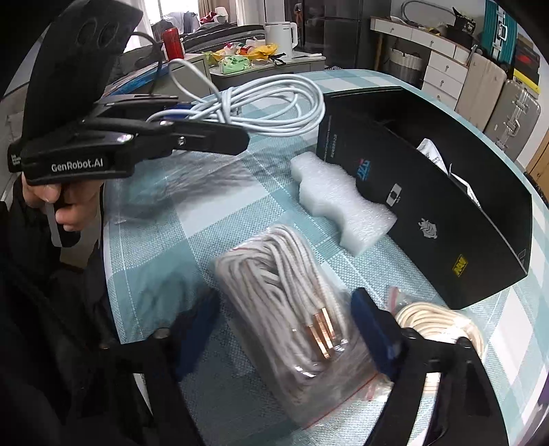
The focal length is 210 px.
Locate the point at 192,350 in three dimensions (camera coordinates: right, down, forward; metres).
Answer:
(-0.039, 0.048, 0.074)

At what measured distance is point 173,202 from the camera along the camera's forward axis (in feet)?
0.54

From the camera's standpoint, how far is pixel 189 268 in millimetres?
133

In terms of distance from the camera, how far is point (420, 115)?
0.470ft

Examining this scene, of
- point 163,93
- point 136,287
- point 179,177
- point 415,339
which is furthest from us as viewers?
point 163,93

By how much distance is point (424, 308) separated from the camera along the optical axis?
0.322 feet

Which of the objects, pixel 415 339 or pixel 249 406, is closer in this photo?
pixel 415 339

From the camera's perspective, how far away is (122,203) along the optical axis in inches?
6.62

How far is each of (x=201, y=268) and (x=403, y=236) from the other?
138mm

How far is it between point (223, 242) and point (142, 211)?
9.4 centimetres

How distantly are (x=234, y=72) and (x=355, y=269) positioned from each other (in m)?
0.89

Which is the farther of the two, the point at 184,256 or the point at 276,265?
the point at 184,256

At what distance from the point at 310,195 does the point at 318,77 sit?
1.167 ft

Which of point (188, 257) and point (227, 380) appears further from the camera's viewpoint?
point (188, 257)

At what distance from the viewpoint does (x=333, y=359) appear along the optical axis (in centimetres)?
9.4

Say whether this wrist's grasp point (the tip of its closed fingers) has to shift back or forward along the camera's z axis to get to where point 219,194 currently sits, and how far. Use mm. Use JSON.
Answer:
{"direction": "forward", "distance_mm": 37}

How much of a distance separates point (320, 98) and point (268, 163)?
0.290ft

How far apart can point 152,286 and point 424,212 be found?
0.18 m

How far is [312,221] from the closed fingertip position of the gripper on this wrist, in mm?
56

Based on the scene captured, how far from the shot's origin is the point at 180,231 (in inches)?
5.86

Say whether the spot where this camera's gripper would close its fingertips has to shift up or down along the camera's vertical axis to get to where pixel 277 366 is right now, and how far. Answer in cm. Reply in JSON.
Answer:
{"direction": "down", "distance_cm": 3.0}

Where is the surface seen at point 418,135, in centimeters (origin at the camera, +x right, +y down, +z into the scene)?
(13.0, -10.0, 15.7)

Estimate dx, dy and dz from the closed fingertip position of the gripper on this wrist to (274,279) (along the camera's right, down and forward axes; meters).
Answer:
(-0.007, -0.014, -0.015)

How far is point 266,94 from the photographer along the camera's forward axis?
0.325 ft

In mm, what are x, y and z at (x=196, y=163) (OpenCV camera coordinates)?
(-89, -75, 189)

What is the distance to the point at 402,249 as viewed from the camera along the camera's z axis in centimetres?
13.4

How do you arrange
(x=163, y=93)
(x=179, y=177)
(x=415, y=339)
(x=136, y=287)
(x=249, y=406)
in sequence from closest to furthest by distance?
(x=415, y=339)
(x=249, y=406)
(x=136, y=287)
(x=179, y=177)
(x=163, y=93)
